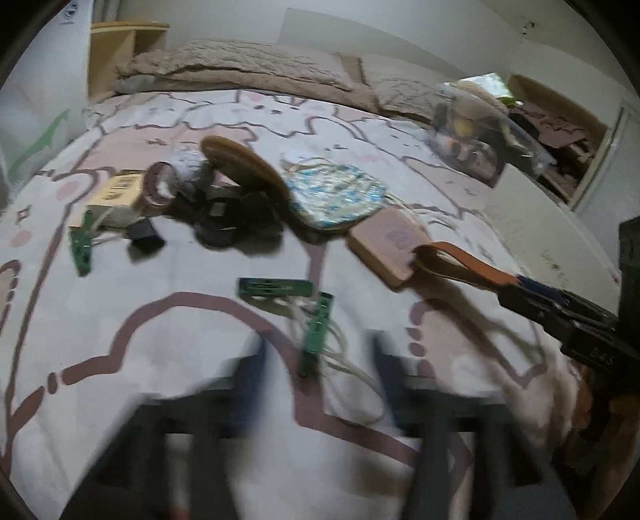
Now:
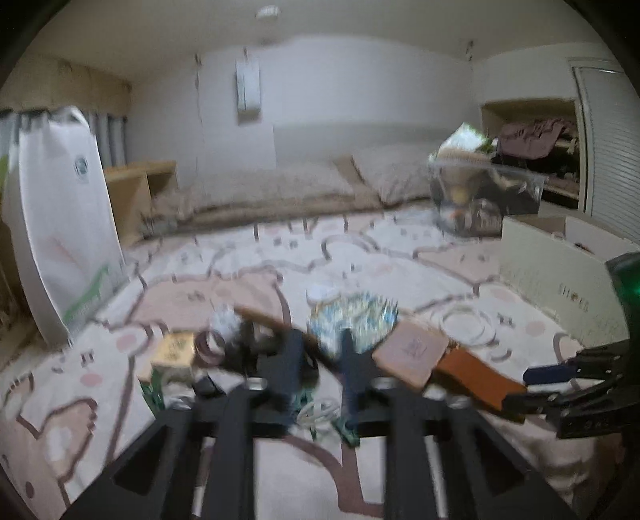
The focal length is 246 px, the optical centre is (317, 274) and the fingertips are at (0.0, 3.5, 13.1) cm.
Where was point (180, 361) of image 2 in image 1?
[120, 201]
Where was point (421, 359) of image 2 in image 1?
[404, 250]
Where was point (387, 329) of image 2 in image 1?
[371, 208]
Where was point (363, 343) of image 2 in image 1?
[343, 213]
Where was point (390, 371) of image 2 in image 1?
[369, 251]
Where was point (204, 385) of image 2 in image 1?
[141, 230]
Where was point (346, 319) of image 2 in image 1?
[326, 187]
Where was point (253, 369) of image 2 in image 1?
[205, 215]
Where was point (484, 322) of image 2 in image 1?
[466, 245]
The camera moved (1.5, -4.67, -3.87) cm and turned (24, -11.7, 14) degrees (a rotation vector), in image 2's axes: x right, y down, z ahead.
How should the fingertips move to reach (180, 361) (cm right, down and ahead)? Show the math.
In image 1: (120, 201)
Lens distortion: too large to triangulate
Depth by eye ≈ 22.7 cm
Right of the camera ≈ -15.0 cm
Down from the camera ≈ 9.5 cm
From the fingertips = (right, down, depth) - fingertips = (-15.0, 9.5, 22.7) - (0.0, 3.5, 13.1) = (-15.0, 6.0, 9.6) cm
Between the fingers? no
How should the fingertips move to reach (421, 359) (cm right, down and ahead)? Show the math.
In image 1: (404, 250)
Lens distortion: too large to triangulate
Depth by eye ≈ 21.9 cm
Right of the camera ≈ 10.3 cm
Down from the camera ≈ 8.4 cm
From the fingertips = (right, down, depth) - fingertips = (10.3, 8.4, 21.9) - (0.0, 3.5, 13.1) = (10.3, 4.9, 8.8) cm
Between the fingers? no
